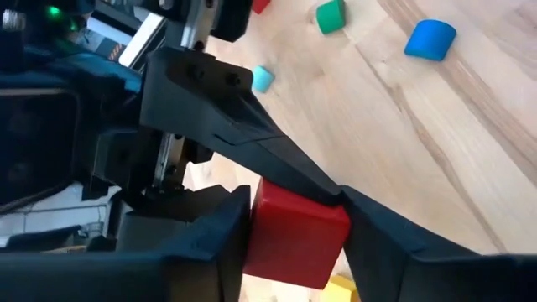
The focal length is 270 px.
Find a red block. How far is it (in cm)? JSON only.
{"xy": [299, 226], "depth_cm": 8.7}
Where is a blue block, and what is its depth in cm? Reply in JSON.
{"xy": [433, 34], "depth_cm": 25.3}
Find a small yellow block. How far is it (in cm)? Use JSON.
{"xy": [344, 288], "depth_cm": 25.9}
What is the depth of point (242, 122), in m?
0.106
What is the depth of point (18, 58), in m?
0.094
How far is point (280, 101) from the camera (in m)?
0.380
